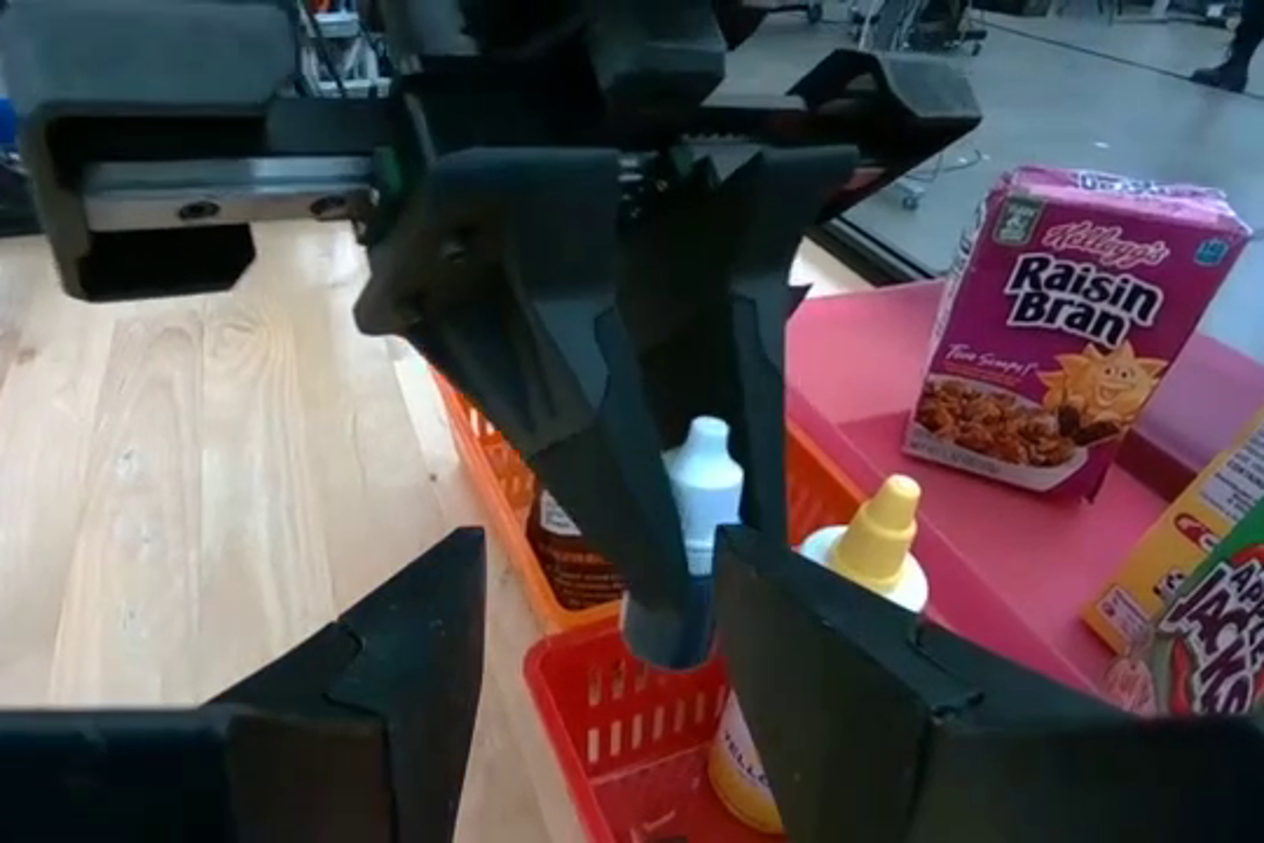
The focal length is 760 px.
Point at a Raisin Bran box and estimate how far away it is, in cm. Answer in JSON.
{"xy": [1098, 254], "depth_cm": 26.1}
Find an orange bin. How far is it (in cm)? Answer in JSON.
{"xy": [825, 495], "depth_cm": 24.7}
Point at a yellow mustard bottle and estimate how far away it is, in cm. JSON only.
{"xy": [860, 549], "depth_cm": 15.6}
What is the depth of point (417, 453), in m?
0.337
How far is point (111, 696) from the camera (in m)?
0.240
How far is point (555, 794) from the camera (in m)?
0.220
